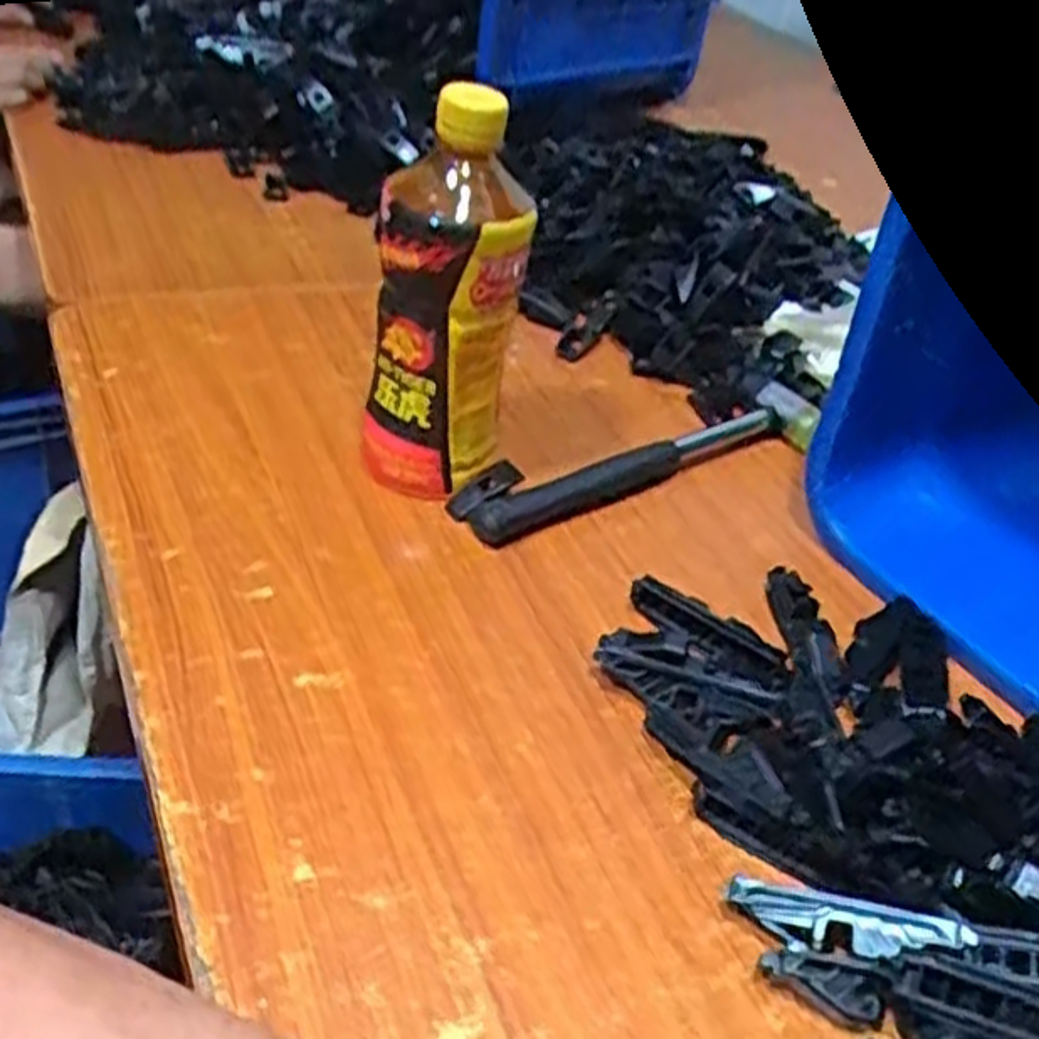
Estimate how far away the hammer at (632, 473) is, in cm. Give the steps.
Opposite edges: (453, 517), (810, 405)
Physical size across the view ≈ 20.6 cm
Size in the image = √((810 - 453)² + (517 - 405)²) = 374 px
Focal length ≈ 1110 px
Depth = focal length · physical size / size in the image = 1110 · 20.6 / 374 = 61.1 cm
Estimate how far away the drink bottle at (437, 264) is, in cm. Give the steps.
Opposite edges: (482, 83), (406, 493)
Physical size across the view ≈ 19.8 cm
Size in the image = √((482 - 406)² + (493 - 83)²) = 417 px
Depth = focal length · physical size / size in the image = 1110 · 19.8 / 417 = 52.7 cm
